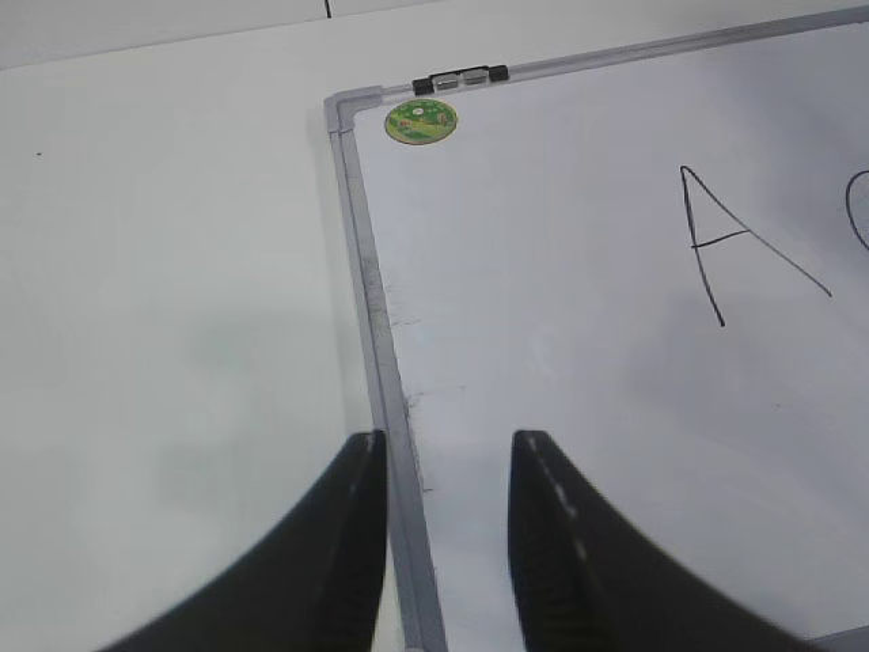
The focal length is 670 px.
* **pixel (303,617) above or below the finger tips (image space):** Below
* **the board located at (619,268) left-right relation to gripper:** Right
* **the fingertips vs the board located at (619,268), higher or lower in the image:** Lower
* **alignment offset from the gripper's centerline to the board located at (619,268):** Right by 10.5 cm, then down by 4.7 cm
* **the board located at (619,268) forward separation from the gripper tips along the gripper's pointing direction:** 27.9 cm
